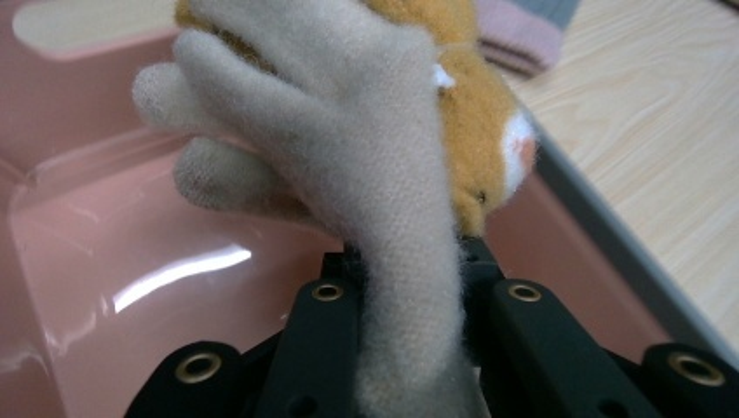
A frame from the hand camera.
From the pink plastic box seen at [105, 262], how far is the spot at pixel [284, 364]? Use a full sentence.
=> The straight-line distance between the pink plastic box seen at [105, 262] and the spot at pixel [284, 364] is 15.8 centimeters.
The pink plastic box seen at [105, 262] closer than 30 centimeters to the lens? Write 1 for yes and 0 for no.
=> 1
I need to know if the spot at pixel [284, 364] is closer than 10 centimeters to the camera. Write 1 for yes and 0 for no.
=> 1
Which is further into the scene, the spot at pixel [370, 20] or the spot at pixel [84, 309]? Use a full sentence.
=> Of the spot at pixel [370, 20] and the spot at pixel [84, 309], the camera is farther from the spot at pixel [84, 309].
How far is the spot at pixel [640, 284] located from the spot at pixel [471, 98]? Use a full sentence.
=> distance from the spot at pixel [640, 284] to the spot at pixel [471, 98] is roughly 8.8 centimeters
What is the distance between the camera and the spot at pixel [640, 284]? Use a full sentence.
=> From where the picture was taken, the spot at pixel [640, 284] is about 12.1 centimeters away.
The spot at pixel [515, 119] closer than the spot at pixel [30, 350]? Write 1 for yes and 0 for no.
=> 1
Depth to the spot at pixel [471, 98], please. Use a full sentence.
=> From the lens, the spot at pixel [471, 98] is about 8.5 centimeters away.
